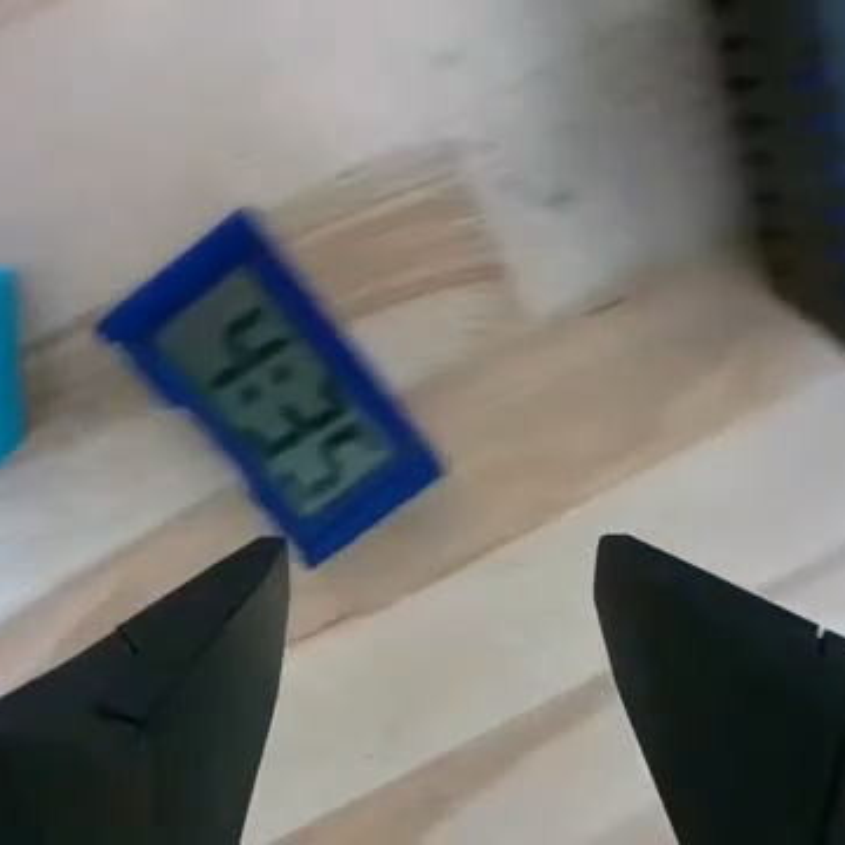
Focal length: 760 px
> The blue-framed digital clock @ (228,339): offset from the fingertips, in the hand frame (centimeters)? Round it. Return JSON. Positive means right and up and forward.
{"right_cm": -4, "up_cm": 2, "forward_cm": 5}
